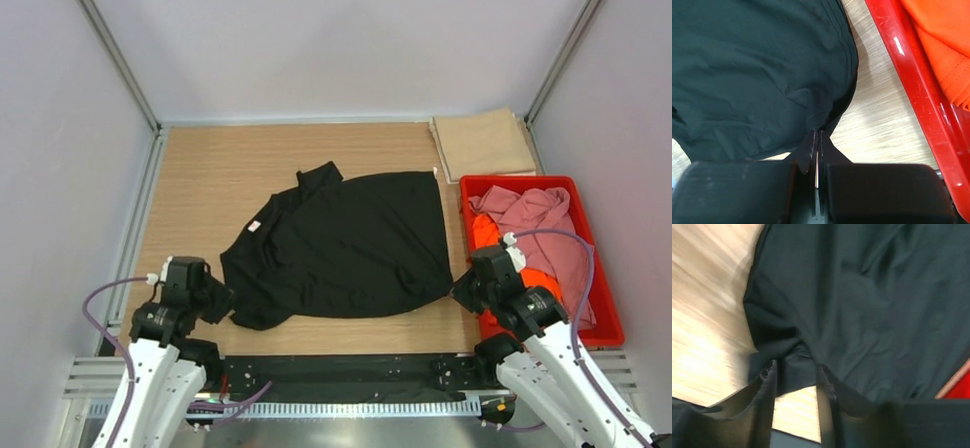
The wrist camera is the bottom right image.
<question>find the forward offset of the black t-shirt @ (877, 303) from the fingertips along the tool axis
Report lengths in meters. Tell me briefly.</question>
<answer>0.114 m along the approach axis.</answer>
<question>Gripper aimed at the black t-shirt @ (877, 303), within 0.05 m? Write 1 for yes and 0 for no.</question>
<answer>0</answer>
